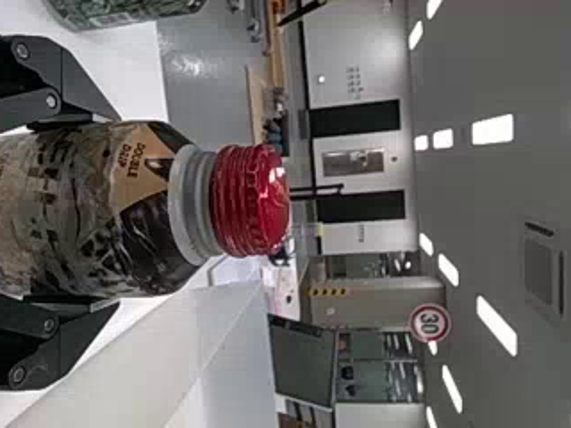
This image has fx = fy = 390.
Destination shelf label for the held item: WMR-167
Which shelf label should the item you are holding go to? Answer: WMR-167
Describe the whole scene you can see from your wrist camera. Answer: The view is turned on its side and shows a large indoor room with a grey ceiling, rows of bright lights and dark doorways in a pale wall. Close up, black gripper jaws hold a bottle with a red cap above a white surface. A round sign with a red border can be seen further back.
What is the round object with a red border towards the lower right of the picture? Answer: A sign reading 30
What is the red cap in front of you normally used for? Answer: Sealing the bottle
Depth to the spot at pixel x=323, y=339, please. Round it. Answer: 3 feet.
Please verify whether the lens is less than 7 feet from the spot at pixel x=479, y=38. Write 1 for yes and 0 for no. Answer: 0
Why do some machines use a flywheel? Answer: A flywheel stores rotational energy and helps keep the machine's speed steady.
